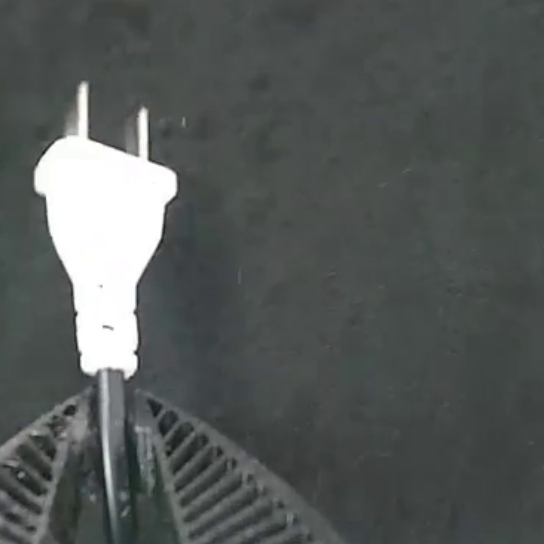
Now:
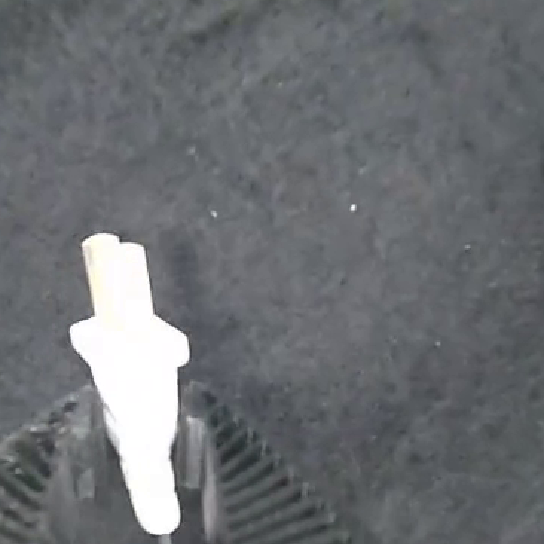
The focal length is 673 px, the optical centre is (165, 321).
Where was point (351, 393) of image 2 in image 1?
[274, 399]
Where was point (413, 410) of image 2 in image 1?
[324, 410]
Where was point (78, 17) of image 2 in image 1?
[45, 144]
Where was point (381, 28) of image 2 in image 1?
[244, 144]
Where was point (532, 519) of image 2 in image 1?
[439, 499]
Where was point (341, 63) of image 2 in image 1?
[222, 165]
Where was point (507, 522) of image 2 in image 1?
[420, 504]
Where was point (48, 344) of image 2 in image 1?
[32, 379]
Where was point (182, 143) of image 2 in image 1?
hidden
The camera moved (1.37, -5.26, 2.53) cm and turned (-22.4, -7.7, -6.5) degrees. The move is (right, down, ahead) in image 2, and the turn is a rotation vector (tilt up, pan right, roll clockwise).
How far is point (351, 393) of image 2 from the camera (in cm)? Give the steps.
Match in image 1: (274, 399)
Lens distortion: small
Without the rotation = (274, 399) rotated by (22.4, 7.7, 6.5) degrees = (380, 147)
Shift in y = 147 - 393 = -246 px
Pixels from centre = 147 - 321 = -174 px
Depth = (focal length * move down - pixels from centre * move ahead) / shift = (673 * (-5.26) - (-174) * 2.53) / (-246) = (-3539.98 - (-440.22)) / (-246) = -3099.76 / (-246) = 12.6 cm
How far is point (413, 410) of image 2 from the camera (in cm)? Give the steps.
Match in image 1: (324, 410)
Lens distortion: small
Without the rotation = (324, 410) rotated by (22.4, 7.7, 6.5) degrees = (432, 165)
Shift in y = 165 - 410 = -245 px
Pixels from centre = 165 - 321 = -156 px
Depth = (focal length * move down - pixels from centre * move ahead) / shift = (673 * (-5.26) - (-156) * 2.53) / (-245) = (-3539.98 - (-394.68)) / (-245) = -3145.3 / (-245) = 12.8 cm
